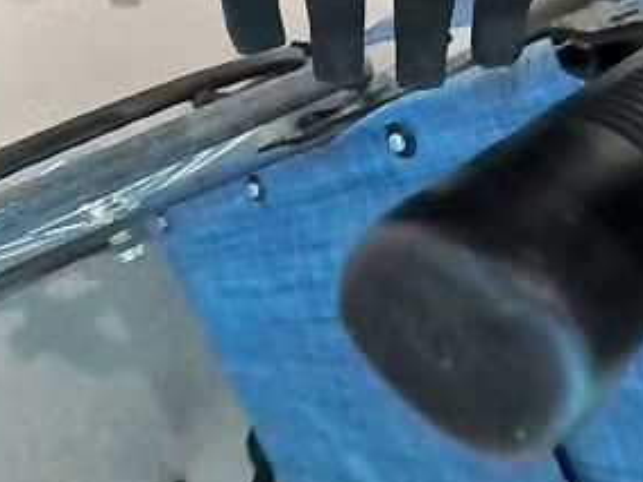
The depth of the surface at column 28, row 41 exceeds that of the surface at column 571, row 152 by 0.592 meters.
The distance from the camera to the surface at column 528, row 342 is 0.073 meters.
The surface at column 605, row 308 lies at roughly 0.072 meters from the camera.
The surface at column 598, row 317 lies at roughly 0.072 meters from the camera.
The surface at column 560, row 406 appears at a camera distance of 0.074 meters.
A string stretched from the surface at column 472, row 283 to the surface at column 598, row 317 would measure 0.014 meters.
The distance from the camera to the surface at column 472, row 283 is 0.074 meters.
